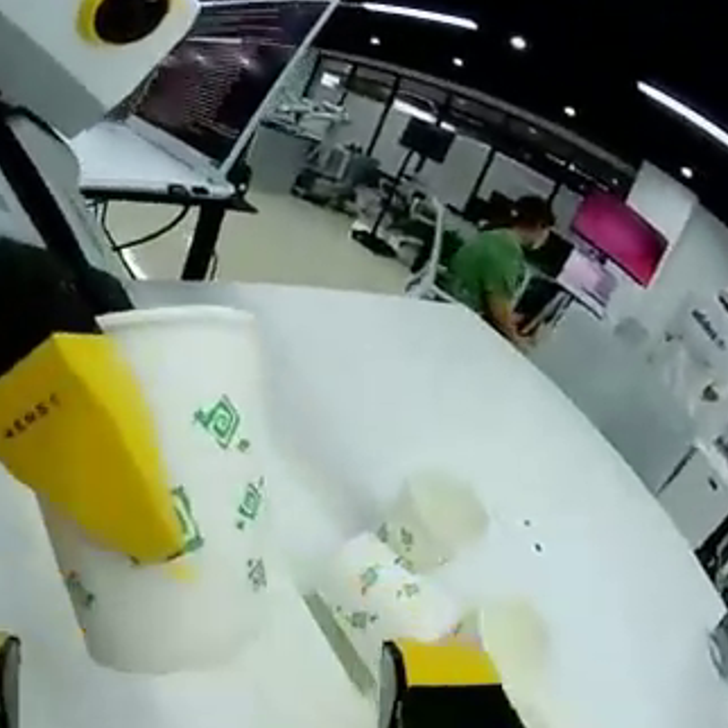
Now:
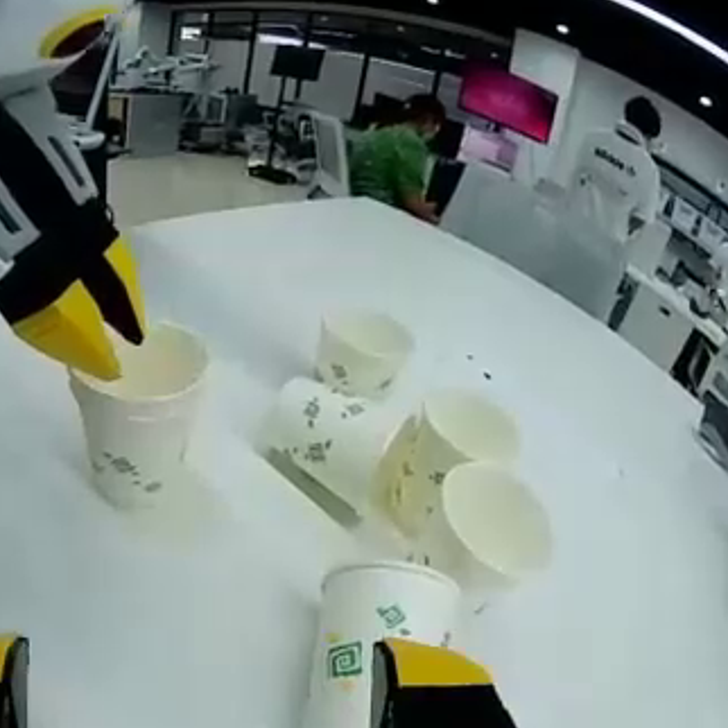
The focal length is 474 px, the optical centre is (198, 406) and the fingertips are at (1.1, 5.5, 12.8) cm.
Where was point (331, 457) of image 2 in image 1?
[371, 629]
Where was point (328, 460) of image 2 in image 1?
[368, 630]
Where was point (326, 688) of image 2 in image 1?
out of view
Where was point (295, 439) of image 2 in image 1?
[342, 599]
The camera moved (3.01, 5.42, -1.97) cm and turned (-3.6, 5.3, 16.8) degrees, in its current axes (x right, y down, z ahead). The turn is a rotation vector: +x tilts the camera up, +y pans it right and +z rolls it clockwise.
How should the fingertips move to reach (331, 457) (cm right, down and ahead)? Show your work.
Same point in image 1: (371, 629)
Lens distortion: too large to triangulate
Depth ≈ 27.8 cm
Right of the camera ≈ 8.1 cm
Down from the camera ≈ 3.1 cm
Offset = (right, down, depth) - fingertips = (8.1, 3.1, 27.8) - (1.1, 5.5, 12.8) = (7.0, -2.4, 15.0) cm
If I closed now, would that point be between the fingertips? no
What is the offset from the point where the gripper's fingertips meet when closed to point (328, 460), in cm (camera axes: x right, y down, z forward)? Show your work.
Same point in image 1: (368, 630)
Lens distortion: too large to triangulate
Depth ≈ 28.0 cm
Right of the camera ≈ 8.0 cm
Down from the camera ≈ 3.3 cm
Offset = (right, down, depth) - fingertips = (8.0, 3.3, 28.0) - (1.1, 5.5, 12.8) = (6.9, -2.2, 15.2) cm
If I closed now, would that point be between the fingertips? no
